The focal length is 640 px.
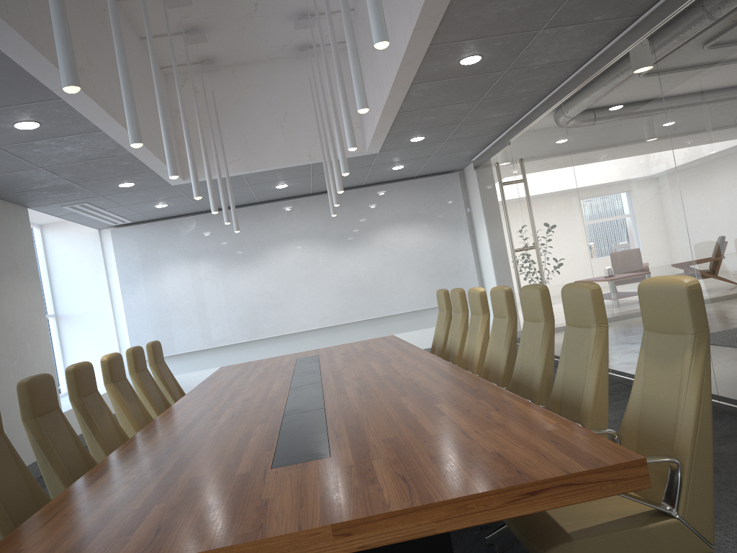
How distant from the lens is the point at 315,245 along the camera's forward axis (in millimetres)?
12030

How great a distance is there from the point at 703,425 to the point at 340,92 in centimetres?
331

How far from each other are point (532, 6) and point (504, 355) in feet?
8.96

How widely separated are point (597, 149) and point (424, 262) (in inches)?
221

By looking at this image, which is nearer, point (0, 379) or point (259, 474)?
point (259, 474)

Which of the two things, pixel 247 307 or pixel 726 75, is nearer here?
pixel 726 75

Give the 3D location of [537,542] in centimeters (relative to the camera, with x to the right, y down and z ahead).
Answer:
(70, 111, 265)

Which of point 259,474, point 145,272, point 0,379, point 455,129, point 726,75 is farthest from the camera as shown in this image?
point 145,272

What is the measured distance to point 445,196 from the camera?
1228cm

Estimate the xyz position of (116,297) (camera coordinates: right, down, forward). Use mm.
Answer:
(-4696, 382, 11881)

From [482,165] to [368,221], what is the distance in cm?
243

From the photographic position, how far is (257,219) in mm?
11946

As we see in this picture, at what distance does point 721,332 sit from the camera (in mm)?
5317

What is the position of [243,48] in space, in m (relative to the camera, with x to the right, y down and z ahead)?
(-1.66, -3.03, 8.48)

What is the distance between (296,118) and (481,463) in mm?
7495

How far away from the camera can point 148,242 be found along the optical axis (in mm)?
11759

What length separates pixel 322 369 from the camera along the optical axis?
20.0ft

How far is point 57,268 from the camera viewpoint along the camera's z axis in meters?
11.8

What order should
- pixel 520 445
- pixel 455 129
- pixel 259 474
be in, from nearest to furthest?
pixel 520 445, pixel 259 474, pixel 455 129

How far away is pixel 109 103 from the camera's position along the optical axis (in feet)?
18.7

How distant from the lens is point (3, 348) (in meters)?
7.52

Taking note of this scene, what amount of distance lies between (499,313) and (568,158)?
3128 mm

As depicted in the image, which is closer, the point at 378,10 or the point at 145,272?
the point at 378,10
